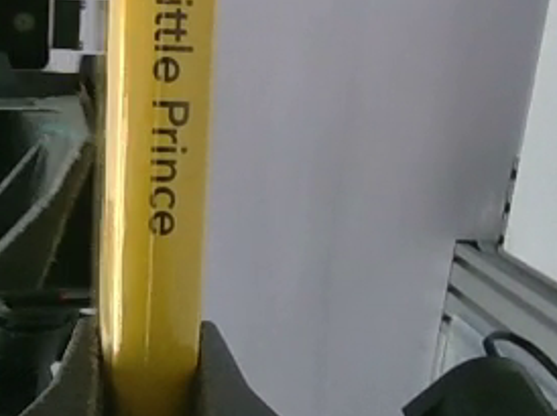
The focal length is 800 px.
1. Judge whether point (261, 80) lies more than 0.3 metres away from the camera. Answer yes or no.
yes
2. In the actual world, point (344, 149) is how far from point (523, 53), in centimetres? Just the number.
17.4
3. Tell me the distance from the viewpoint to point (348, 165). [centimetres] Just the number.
73.2
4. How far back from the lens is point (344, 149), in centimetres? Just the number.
72.7
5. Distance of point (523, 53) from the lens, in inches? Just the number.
28.8
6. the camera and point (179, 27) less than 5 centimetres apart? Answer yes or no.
no
